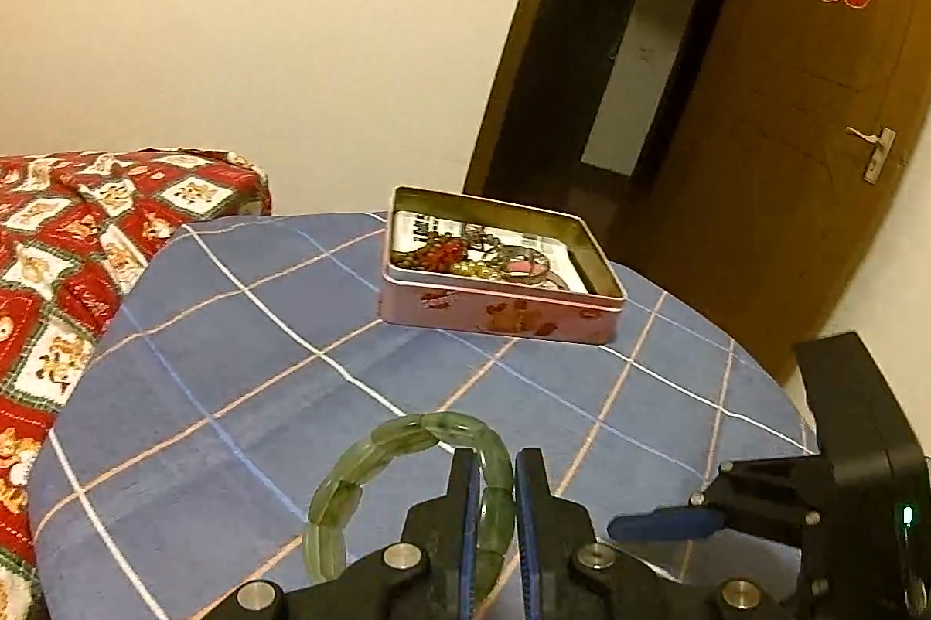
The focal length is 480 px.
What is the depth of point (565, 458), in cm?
28.7
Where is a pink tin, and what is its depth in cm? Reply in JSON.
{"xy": [499, 314], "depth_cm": 36.1}
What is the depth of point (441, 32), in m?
1.168
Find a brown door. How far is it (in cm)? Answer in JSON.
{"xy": [797, 117], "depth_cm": 106.0}
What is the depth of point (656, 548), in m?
0.243
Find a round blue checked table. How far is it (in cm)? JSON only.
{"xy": [240, 395], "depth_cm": 25.1}
